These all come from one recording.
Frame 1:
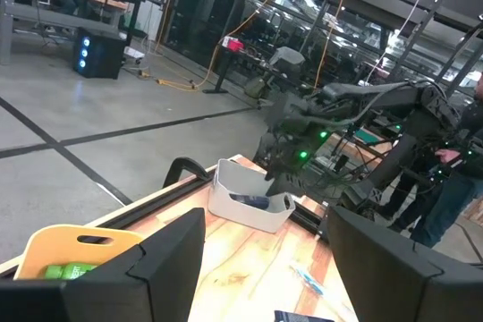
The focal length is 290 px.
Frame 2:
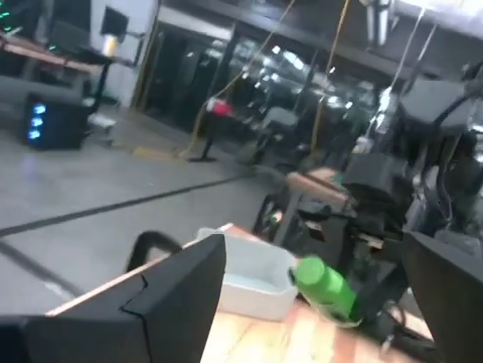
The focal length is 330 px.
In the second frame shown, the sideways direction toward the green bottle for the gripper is right.
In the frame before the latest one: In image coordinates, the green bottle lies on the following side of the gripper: left.
